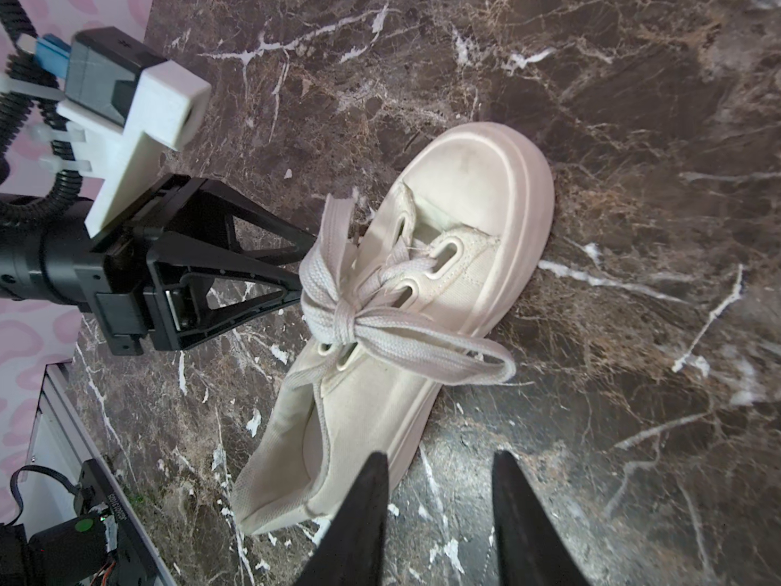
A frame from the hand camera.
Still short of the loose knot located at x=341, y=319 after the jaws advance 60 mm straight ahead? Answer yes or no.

Yes

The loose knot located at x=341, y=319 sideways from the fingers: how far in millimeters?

left by 45

